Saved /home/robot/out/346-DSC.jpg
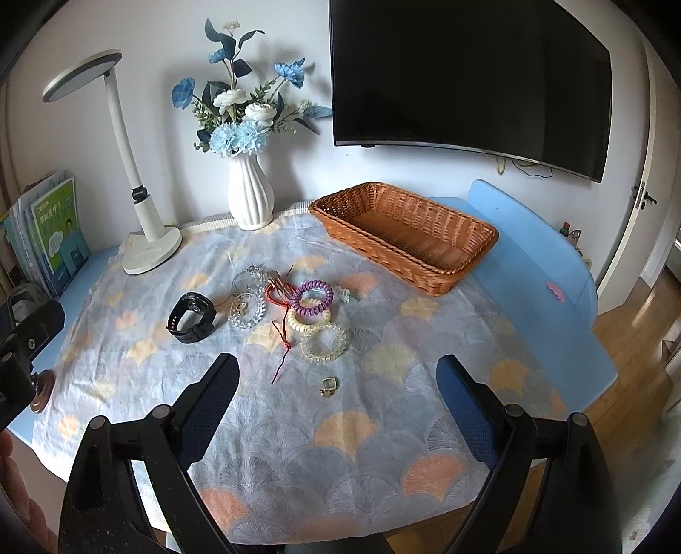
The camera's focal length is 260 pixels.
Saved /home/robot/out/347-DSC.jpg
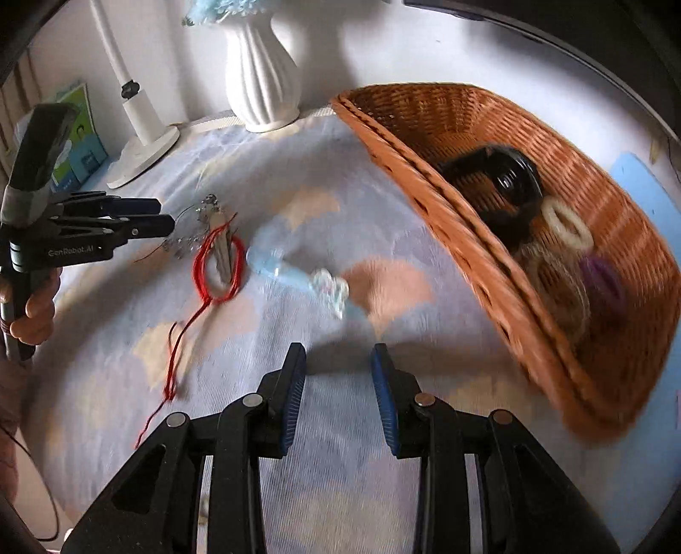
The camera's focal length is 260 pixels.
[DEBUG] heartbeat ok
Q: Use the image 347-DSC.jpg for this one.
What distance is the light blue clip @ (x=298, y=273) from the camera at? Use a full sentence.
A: Measured from the camera, the light blue clip @ (x=298, y=273) is 0.156 metres away.
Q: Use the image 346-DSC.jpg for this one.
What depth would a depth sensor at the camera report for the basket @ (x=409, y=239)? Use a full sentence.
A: Looking through the camera, the basket @ (x=409, y=239) is about 0.441 metres away.
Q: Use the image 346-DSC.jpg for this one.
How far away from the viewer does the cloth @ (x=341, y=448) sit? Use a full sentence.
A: The camera sees the cloth @ (x=341, y=448) at a depth of 0.207 metres.
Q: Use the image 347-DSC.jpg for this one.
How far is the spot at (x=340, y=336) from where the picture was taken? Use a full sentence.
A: The estimated depth of the spot at (x=340, y=336) from the camera is 0.136 metres.
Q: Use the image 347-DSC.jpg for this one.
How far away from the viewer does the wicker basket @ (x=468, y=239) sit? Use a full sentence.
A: The camera depth at the wicker basket @ (x=468, y=239) is 0.086 metres.
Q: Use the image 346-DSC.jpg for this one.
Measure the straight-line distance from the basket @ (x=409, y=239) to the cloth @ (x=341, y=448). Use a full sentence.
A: The Euclidean distance from the basket @ (x=409, y=239) to the cloth @ (x=341, y=448) measures 0.348 metres.
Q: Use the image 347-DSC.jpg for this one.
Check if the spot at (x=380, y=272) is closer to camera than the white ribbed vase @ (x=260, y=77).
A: yep
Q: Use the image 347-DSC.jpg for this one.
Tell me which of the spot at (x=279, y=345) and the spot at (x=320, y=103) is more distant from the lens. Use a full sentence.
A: For the spot at (x=279, y=345) versus the spot at (x=320, y=103), the deeper object is the spot at (x=320, y=103).
